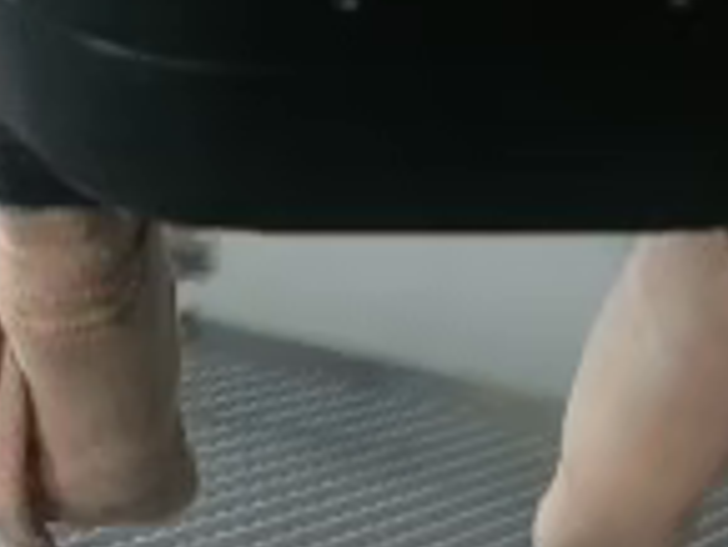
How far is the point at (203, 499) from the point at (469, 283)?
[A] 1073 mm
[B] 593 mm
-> B
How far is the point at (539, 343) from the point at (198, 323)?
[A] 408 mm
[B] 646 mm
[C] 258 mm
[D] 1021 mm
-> A
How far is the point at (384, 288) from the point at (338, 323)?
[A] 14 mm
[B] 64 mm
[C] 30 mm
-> B
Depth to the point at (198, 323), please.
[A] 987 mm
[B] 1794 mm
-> A
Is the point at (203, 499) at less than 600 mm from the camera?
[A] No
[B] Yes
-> A
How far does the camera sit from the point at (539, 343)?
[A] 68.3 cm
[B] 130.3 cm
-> B
